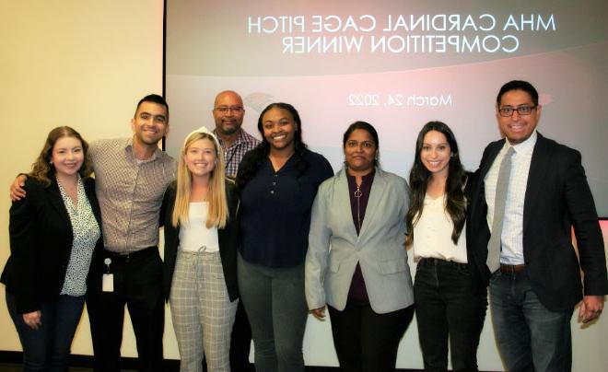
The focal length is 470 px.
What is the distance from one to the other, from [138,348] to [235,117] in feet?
5.22

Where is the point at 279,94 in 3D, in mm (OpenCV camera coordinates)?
(-195, -732, 3725)

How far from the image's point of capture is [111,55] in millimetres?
3867

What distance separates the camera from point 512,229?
2.28 m

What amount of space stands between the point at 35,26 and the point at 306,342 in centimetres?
348

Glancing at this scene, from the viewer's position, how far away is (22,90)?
3.97m

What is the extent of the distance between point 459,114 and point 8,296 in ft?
10.5

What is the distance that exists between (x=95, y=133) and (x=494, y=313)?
10.9 feet

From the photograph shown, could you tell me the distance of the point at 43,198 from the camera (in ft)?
8.04

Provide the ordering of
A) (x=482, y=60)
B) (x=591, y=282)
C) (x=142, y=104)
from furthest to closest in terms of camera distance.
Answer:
(x=482, y=60) → (x=142, y=104) → (x=591, y=282)

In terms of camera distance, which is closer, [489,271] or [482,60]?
[489,271]

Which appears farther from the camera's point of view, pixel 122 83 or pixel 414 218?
pixel 122 83

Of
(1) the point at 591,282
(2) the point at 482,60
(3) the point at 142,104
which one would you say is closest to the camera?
(1) the point at 591,282

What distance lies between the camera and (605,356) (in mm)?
3631

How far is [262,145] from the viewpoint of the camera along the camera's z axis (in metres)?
2.72

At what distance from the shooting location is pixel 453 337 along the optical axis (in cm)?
230

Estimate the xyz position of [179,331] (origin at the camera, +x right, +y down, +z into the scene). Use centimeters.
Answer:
(-67, 78, 250)

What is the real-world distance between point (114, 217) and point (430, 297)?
69.9 inches

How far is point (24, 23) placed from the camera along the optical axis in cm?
394

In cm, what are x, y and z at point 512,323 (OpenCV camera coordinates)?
(104, 69, 233)

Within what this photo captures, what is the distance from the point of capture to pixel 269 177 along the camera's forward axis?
8.48 ft

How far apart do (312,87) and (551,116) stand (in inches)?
71.8

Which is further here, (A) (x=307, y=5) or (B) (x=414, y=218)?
(A) (x=307, y=5)
